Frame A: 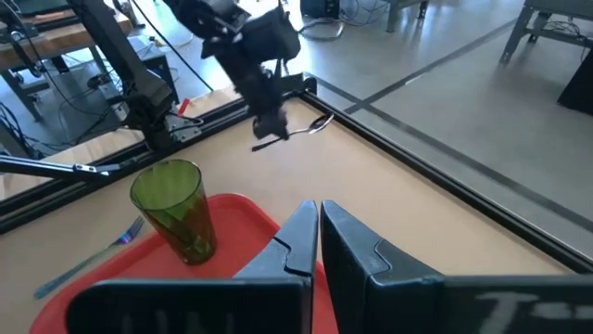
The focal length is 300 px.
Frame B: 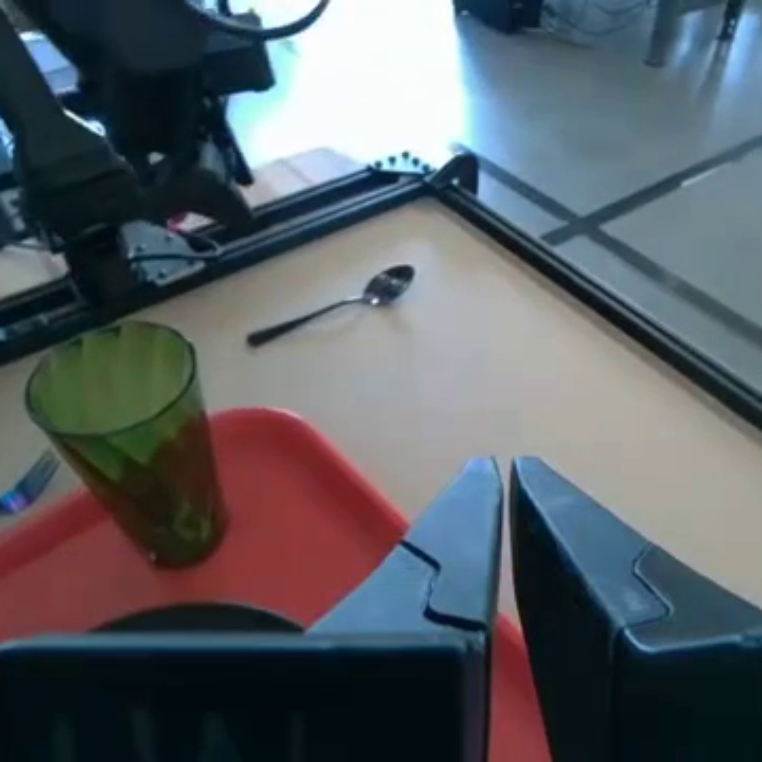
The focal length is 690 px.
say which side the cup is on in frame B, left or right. Left.
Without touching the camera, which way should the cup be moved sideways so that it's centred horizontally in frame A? Right.
